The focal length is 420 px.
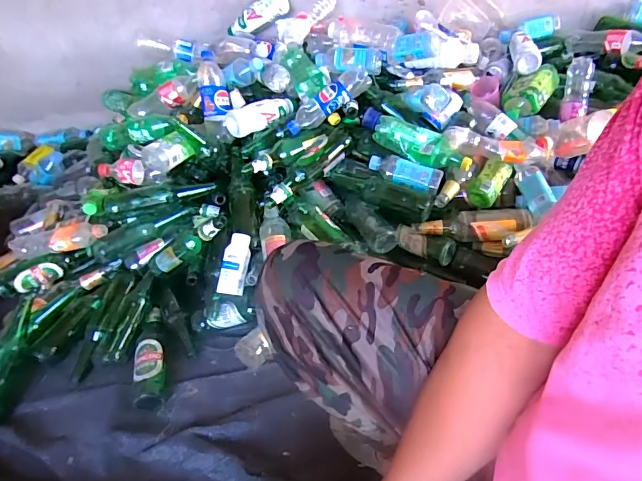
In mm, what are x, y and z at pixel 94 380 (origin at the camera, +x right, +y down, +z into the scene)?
(-498, 312, 990)

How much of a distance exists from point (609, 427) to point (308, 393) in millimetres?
368

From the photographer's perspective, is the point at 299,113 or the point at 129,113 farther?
the point at 129,113

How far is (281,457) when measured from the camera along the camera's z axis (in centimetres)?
81.2

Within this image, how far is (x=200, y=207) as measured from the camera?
3.556ft

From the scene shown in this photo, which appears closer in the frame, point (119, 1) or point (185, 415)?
point (185, 415)

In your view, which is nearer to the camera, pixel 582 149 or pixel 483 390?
pixel 483 390

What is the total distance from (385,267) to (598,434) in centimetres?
27.2

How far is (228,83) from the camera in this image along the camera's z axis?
1118mm

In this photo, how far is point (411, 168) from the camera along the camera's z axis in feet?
3.124

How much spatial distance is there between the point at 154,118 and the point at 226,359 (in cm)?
61.2

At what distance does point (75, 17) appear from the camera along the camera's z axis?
4.084 feet

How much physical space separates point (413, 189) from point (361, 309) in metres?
0.571

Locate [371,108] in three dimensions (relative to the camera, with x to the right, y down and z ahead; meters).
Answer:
(0.125, -0.325, 1.029)

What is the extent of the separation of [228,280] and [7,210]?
89.7cm

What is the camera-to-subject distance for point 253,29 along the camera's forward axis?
3.949 ft

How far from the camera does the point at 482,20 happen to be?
1.173 meters

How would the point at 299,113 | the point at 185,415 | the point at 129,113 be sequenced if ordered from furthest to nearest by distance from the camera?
the point at 129,113 → the point at 299,113 → the point at 185,415

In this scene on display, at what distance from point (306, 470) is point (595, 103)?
113.1 cm

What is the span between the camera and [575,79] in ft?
3.336

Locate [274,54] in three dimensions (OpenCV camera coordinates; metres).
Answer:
(-0.120, -0.500, 1.151)

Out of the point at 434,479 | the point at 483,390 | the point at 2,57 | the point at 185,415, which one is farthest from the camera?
the point at 2,57

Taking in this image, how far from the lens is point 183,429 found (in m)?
0.874
